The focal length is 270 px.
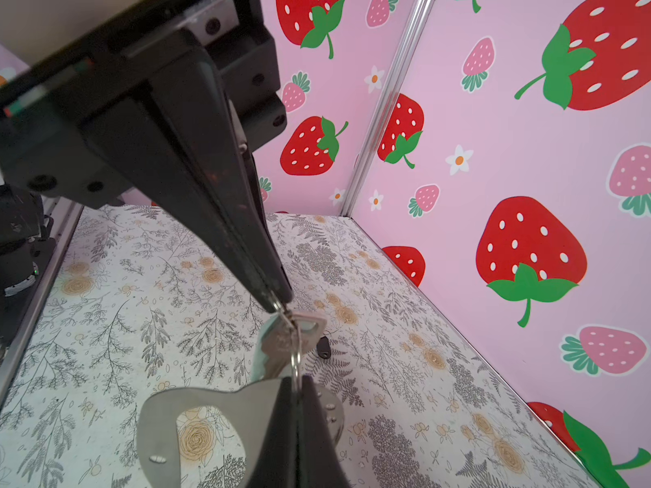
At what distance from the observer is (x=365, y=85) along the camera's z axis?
0.771 m

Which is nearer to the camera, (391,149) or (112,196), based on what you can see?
(112,196)

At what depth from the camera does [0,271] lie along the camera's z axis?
0.311 m

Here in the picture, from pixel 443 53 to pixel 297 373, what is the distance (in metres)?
0.813

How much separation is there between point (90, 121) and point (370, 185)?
0.859m

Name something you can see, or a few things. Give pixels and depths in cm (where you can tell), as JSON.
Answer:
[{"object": "floral-papered table", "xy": [115, 286], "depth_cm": 40.7}, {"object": "thin wire ring", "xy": [298, 360]}, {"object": "silver key", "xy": [279, 343]}]

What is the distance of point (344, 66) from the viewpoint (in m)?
0.716

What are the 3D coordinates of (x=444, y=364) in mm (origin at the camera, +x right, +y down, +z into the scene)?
(211, 205, 525)

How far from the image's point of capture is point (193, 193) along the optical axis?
0.274 feet

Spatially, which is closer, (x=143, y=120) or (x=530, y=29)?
(x=143, y=120)

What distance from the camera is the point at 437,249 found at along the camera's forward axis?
70.1cm

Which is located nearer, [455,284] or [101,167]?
[101,167]

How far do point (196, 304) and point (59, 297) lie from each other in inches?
7.44

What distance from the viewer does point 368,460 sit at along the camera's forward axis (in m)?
0.347

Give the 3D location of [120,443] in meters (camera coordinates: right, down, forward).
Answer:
(-0.213, 0.194, 0.267)

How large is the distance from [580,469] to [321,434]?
598 millimetres

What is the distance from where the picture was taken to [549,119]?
0.521 m

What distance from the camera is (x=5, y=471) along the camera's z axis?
221 mm
